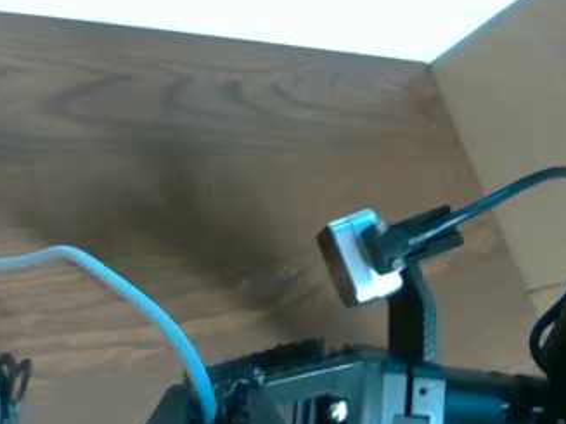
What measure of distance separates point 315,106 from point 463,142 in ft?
1.084

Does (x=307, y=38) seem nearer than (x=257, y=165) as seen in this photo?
No

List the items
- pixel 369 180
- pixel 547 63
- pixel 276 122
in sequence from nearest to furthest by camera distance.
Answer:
pixel 276 122 < pixel 369 180 < pixel 547 63

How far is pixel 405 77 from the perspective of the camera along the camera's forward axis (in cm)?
95.1

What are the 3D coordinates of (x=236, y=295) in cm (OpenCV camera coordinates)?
(-4.8, 8.3, 56.3)

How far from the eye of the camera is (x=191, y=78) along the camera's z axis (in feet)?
2.104

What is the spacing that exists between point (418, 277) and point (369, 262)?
0.023 meters

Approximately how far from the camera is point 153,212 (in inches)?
21.18

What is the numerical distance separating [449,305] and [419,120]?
0.308 meters

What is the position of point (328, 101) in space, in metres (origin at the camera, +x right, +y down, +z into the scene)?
(0.060, -0.153, 0.789)

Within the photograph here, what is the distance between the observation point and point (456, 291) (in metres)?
0.800

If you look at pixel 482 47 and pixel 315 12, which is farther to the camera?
pixel 482 47

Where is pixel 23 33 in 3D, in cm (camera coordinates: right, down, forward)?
(-25.1, -17.3, 51.9)

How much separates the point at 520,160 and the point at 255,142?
468mm

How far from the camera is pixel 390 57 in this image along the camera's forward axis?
93.8 centimetres

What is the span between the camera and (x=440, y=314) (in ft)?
2.488

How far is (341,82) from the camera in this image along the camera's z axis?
2.720ft

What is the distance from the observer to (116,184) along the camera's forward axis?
0.524 metres

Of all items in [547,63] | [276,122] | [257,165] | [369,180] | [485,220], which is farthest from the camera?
[485,220]

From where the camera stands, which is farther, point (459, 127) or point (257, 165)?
point (459, 127)

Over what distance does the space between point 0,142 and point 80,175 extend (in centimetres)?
7.4

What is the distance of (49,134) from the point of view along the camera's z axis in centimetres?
49.8

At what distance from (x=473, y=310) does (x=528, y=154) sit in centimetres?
26.6
